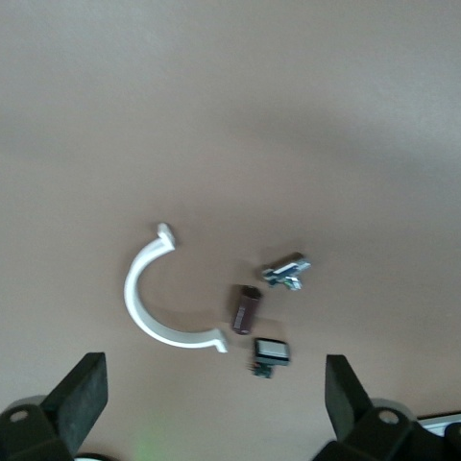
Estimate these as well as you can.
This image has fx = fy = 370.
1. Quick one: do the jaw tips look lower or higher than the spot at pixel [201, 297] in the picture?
lower
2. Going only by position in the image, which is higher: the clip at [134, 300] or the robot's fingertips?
the clip at [134, 300]
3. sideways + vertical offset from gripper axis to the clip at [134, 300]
left: 12.5 cm; down: 5.0 cm
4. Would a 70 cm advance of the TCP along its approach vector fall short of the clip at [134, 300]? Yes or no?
no
